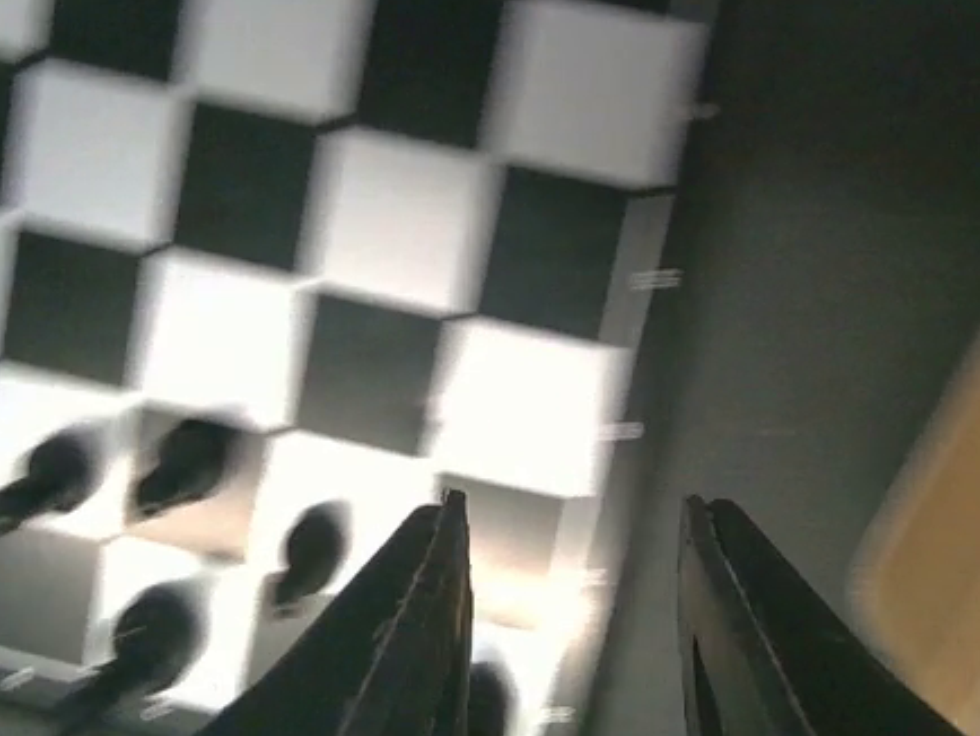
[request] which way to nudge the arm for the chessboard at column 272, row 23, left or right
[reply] Left.
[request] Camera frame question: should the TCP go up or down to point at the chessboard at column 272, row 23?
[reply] Up.
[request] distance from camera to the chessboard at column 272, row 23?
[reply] 17.2 centimeters.
